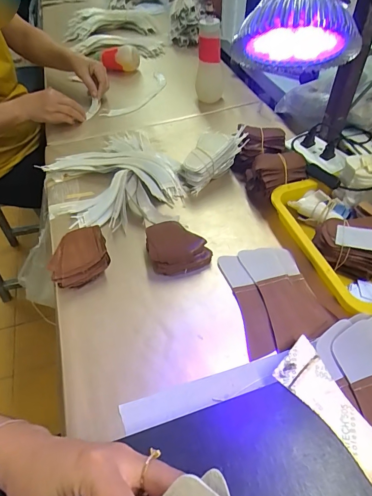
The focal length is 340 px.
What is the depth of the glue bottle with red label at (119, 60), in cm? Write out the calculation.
Edges: (99, 59), (140, 59)
True size ≈ 12.2 cm
Apparent size = 140 − 99 = 41 px
Depth = focal length × true size / apparent size = 340 × 12.2 / 41 = 101.2 cm
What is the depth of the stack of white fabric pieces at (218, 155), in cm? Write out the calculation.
Edges: (242, 125), (196, 194)
True size ≈ 15.4 cm
Apparent size = √((242 − 196)² + (194 − 125)²) = 83 px
Depth = focal length × true size / apparent size = 340 × 15.4 / 83 = 63.1 cm
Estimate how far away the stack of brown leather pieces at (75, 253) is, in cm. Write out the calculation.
Edges: (78, 228), (78, 287)
True size ≈ 8.9 cm
Apparent size = 287 − 228 = 59 px
Depth = focal length × true size / apparent size = 340 × 8.9 / 59 = 51.3 cm
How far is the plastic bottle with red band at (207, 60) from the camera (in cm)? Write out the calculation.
Edges: (208, 17), (208, 103)
True size ≈ 20.9 cm
Apparent size = 103 − 17 = 86 px
Depth = focal length × true size / apparent size = 340 × 20.9 / 86 = 82.6 cm
